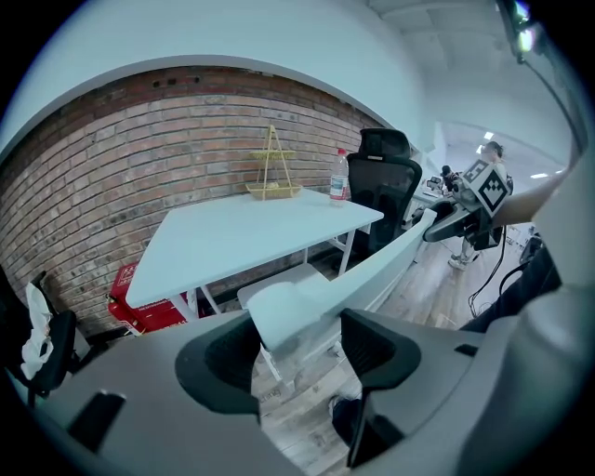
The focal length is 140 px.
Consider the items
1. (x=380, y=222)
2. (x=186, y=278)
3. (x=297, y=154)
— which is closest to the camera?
(x=186, y=278)

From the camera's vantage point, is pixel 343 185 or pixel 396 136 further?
pixel 396 136

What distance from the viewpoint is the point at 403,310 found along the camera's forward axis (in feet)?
2.983

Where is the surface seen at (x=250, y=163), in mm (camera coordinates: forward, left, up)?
(688, 268, 423)

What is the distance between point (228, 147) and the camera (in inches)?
23.12

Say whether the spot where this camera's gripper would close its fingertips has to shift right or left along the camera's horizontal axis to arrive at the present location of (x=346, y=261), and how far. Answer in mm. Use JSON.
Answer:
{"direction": "right", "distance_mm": 250}

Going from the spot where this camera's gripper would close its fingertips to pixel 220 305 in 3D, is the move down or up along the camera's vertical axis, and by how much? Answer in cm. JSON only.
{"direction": "down", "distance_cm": 43.6}

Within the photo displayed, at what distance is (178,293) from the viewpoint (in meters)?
0.183

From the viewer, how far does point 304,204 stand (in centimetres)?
57.0

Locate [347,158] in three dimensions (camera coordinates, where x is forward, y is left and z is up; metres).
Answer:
(0.888, -0.337, 0.583)

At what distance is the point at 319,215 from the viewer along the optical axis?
1.558 ft

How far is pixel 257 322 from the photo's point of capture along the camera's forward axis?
6.9 cm

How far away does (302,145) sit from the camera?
2.658 ft

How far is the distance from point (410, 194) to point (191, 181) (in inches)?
46.12

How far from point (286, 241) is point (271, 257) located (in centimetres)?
6.1

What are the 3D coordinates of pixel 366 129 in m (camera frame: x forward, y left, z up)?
(0.658, -0.396, 0.657)

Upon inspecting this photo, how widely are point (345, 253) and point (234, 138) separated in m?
0.834

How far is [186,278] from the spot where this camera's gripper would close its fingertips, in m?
0.225

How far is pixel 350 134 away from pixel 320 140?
35.4 centimetres

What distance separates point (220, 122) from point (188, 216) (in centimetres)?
48.2

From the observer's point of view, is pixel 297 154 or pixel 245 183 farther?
pixel 297 154

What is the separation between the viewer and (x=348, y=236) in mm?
681

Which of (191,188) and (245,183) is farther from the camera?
(245,183)

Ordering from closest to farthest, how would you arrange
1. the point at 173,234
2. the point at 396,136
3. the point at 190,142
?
the point at 173,234
the point at 190,142
the point at 396,136

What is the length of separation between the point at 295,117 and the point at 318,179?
45.7cm

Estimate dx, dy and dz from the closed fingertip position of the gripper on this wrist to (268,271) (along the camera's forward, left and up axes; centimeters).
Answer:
(99.9, 26.2, -20.1)

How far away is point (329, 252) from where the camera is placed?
1512 mm
